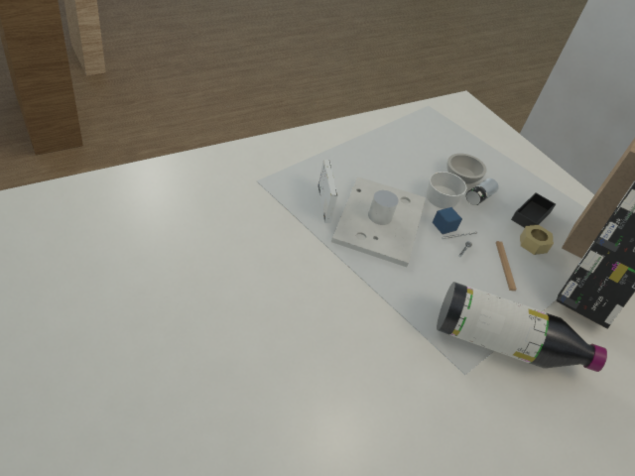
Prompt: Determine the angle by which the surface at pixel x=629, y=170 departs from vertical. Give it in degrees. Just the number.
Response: 0

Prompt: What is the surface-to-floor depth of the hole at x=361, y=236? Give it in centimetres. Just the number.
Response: 0.4

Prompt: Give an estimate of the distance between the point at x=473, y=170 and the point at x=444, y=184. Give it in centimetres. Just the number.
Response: 7.4

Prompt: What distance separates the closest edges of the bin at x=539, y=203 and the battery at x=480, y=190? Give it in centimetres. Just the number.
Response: 4.4

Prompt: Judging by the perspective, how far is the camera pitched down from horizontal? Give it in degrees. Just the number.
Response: 45

